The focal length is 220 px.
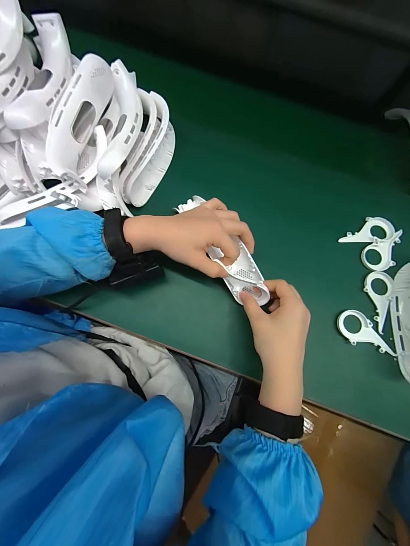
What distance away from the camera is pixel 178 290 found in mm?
346

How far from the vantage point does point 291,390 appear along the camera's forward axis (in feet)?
0.769

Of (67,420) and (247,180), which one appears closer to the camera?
(67,420)

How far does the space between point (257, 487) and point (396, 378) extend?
270mm

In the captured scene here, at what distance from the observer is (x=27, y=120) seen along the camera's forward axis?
293mm

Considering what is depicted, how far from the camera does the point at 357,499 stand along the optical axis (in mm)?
569

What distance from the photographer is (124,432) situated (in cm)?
17.5

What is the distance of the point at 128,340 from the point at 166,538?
0.886ft

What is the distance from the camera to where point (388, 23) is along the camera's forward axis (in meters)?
0.491

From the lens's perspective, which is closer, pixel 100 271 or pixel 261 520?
pixel 261 520

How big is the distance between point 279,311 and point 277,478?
15.8 centimetres

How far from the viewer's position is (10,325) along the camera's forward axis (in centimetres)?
22.1

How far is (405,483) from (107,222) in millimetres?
849

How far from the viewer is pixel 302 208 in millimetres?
401

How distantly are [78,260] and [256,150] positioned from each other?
377 mm

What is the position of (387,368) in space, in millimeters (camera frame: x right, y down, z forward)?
(271, 142, 327)

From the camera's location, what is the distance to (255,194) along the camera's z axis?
0.426 metres

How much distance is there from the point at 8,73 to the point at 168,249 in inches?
13.61

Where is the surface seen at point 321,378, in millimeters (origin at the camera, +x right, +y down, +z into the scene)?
(169, 153, 322)

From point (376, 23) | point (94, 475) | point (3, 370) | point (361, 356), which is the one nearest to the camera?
point (94, 475)

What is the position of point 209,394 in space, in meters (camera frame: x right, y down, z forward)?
(0.009, 0.255, 0.464)

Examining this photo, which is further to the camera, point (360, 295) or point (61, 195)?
point (360, 295)

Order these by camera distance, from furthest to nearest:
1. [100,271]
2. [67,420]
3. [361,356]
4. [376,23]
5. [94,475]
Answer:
[376,23] > [361,356] > [100,271] > [67,420] > [94,475]
